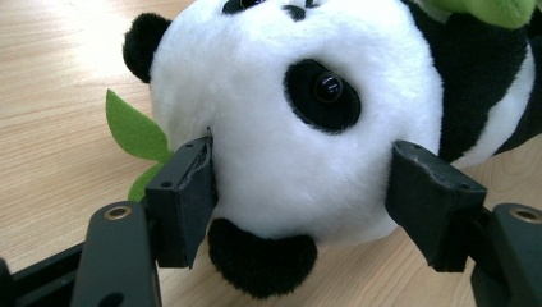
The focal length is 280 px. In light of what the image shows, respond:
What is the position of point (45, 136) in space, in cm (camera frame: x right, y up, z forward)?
(-12.5, 1.0, 15.3)

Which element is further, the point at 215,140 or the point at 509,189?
the point at 509,189

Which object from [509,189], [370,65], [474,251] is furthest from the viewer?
[509,189]

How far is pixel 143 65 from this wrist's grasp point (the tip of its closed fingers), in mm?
77

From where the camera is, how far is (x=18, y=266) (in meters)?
0.116

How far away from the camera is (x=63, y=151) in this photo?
0.150 metres

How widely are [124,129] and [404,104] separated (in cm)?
11.4

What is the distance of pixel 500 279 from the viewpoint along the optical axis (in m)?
0.054

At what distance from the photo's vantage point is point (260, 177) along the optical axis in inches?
3.18

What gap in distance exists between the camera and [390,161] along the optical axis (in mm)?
84

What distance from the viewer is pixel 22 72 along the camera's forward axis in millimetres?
174

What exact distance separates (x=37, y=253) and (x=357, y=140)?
0.141 meters

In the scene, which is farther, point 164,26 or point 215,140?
point 164,26

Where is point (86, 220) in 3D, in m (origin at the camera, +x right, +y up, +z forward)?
(-0.089, -0.032, 0.133)

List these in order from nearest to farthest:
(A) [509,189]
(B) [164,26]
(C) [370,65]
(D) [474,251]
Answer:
1. (D) [474,251]
2. (C) [370,65]
3. (B) [164,26]
4. (A) [509,189]

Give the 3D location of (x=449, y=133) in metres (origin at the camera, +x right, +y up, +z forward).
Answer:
(0.063, 0.007, 0.098)

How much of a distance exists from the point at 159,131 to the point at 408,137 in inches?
3.70

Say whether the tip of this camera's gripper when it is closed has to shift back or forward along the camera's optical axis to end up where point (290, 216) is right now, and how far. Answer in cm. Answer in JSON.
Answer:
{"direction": "back", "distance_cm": 3.0}

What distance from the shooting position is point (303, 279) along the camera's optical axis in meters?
0.086

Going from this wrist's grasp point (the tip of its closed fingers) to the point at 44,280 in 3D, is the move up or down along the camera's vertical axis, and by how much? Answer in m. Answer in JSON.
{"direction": "down", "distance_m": 0.019}

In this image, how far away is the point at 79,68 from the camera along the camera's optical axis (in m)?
0.187

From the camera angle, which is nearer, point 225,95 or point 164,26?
point 225,95

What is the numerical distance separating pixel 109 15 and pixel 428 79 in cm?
24.7

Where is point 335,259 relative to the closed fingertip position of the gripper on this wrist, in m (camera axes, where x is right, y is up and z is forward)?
(0.026, -0.050, 0.039)

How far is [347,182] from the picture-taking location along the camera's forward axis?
82 mm

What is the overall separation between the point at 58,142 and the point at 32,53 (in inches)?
3.19

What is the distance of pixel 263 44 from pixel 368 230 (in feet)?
0.225
